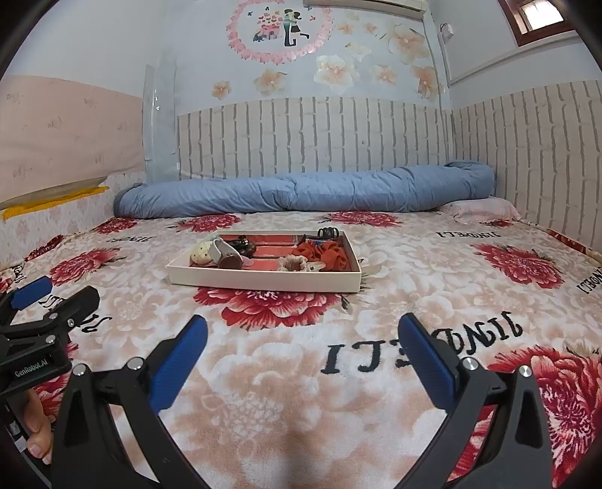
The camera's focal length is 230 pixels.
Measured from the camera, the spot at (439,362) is 6.7 centimeters away.
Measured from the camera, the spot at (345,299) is 33.9 centimeters away.
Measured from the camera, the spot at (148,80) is 102.4 centimeters away.
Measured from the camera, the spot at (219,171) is 134.2 centimeters away.
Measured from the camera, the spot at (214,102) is 119.0 centimeters away.
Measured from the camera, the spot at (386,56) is 104.8 centimeters away.
